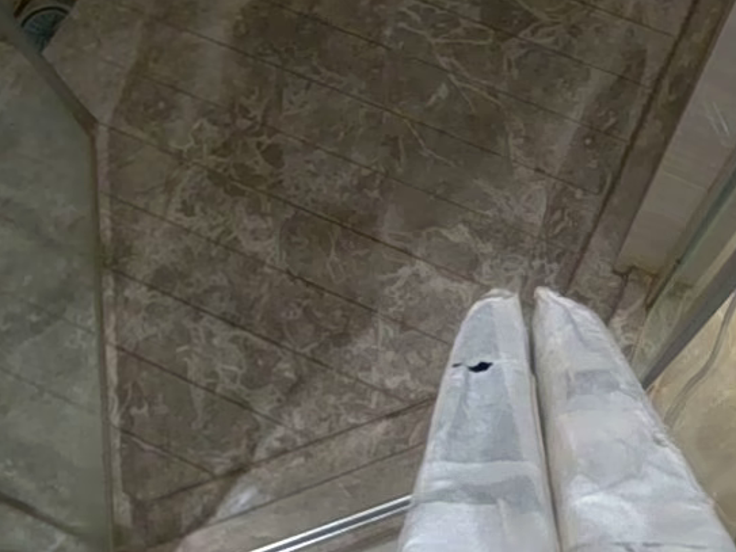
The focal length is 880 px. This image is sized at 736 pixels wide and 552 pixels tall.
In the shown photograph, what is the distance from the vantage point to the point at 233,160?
934mm

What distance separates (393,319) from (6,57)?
1.326 ft

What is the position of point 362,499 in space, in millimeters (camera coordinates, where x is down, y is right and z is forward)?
(206, -10, 804)

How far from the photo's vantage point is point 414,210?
3.022 ft

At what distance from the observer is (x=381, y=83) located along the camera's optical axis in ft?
3.188

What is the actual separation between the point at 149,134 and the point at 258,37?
0.160 metres

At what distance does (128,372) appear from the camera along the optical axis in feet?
2.793

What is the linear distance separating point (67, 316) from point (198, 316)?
118 mm

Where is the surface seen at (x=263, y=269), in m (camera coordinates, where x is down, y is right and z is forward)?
(-0.005, -0.107, 0.894)

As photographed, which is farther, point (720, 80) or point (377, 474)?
point (377, 474)

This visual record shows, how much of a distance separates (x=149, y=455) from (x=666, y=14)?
74.0 cm

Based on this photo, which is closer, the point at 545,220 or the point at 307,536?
the point at 307,536

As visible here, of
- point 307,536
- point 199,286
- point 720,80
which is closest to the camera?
point 720,80

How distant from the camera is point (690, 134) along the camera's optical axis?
0.685 metres

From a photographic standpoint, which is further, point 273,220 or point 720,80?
point 273,220

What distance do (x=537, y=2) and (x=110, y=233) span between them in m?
0.529

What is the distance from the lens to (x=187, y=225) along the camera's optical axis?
0.906 metres

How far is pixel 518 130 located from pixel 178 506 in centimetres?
51.7

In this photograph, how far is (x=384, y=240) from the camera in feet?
2.982

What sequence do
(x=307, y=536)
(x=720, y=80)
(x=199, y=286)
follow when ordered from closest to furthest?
(x=720, y=80)
(x=307, y=536)
(x=199, y=286)

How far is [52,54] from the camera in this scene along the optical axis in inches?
37.98

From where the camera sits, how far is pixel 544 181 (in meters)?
0.938

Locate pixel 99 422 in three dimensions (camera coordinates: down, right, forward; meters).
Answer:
(0.136, -0.250, 0.823)
